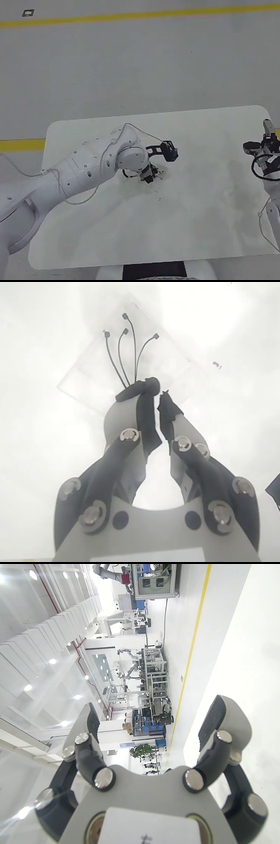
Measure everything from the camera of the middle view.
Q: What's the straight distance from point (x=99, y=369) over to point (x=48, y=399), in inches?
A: 2.8 inches
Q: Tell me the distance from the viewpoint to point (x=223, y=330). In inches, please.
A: It's about 6.0 inches away.
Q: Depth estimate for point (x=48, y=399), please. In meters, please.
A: About 0.204 meters from the camera.
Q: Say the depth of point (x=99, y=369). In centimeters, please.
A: 18.1 centimeters.
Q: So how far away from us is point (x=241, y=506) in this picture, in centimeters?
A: That's 6.7 centimeters.
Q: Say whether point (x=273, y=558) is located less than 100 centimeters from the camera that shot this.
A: nope
